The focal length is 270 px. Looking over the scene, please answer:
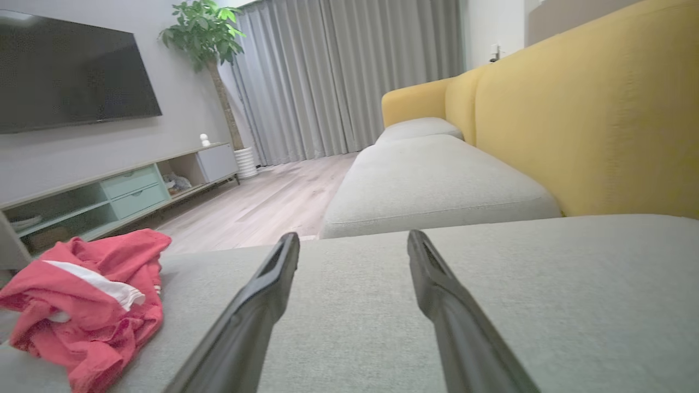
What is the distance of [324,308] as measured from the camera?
0.296 metres

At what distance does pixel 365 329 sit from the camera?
257 millimetres

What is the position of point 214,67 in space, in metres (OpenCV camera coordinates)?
(-1.524, -1.697, 2.968)

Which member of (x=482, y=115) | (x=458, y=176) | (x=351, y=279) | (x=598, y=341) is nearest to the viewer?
(x=598, y=341)

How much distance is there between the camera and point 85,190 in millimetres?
1749

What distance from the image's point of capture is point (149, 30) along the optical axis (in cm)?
247.2

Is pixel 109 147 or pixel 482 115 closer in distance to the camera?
pixel 482 115

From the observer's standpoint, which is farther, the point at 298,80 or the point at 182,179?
the point at 298,80

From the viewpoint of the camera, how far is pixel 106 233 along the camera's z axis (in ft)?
6.123

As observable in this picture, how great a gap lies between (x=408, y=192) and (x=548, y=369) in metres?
0.507

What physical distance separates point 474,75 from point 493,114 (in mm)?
539

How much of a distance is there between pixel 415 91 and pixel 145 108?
8.033 feet

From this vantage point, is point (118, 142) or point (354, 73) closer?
point (118, 142)

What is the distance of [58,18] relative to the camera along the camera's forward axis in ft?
5.751

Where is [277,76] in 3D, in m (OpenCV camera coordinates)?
(-0.961, -1.880, 3.534)

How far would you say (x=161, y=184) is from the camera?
2.135 m

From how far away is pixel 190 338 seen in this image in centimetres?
29.2

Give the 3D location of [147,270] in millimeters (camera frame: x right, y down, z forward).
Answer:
(-293, 75, 383)

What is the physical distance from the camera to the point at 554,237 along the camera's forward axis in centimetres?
35.0

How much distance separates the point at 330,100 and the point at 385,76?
0.758 metres

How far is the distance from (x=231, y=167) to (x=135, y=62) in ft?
3.907

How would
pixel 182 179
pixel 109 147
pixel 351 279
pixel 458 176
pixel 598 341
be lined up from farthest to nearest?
pixel 182 179 > pixel 109 147 > pixel 458 176 > pixel 351 279 > pixel 598 341

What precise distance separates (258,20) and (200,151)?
2.032 meters
